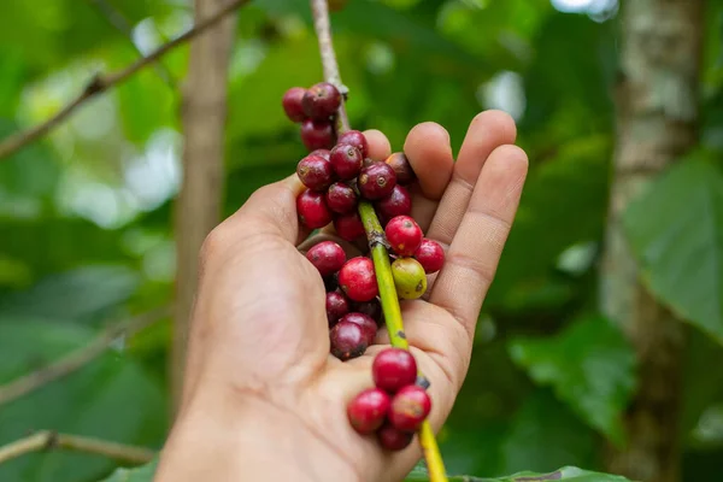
Input: I'd like the distance from the camera to the red coffee cherry at pixel <410, 407>.
Output: 368 mm.
Input: Calculate the distance from the coffee cherry cluster at pixel <348, 299> to the spot at <281, 275>.
Output: 33 mm.
Input: What is the distance between the camera and the spot at <281, 275>?
Output: 425 mm.
